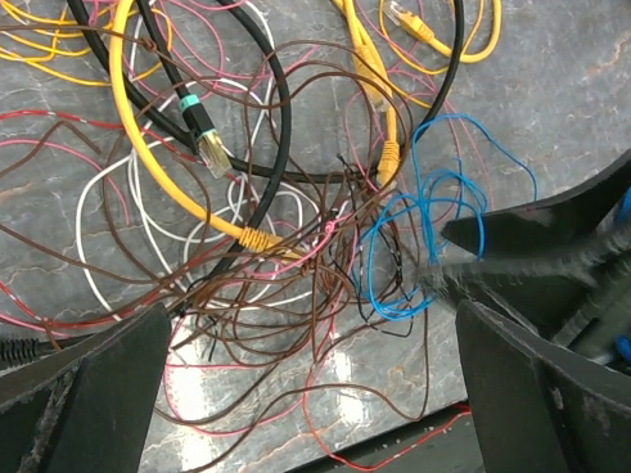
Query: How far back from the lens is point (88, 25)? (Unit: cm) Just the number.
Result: 24.8
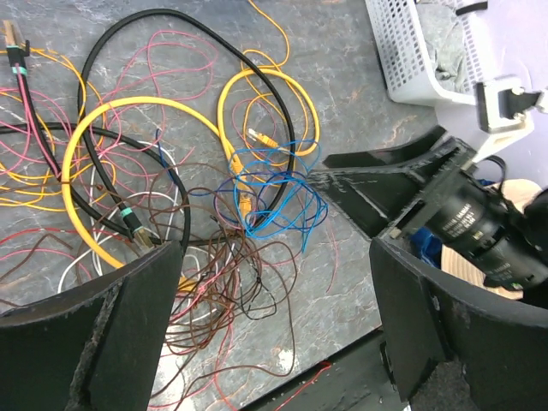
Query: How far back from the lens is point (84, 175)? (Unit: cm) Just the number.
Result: 30.0
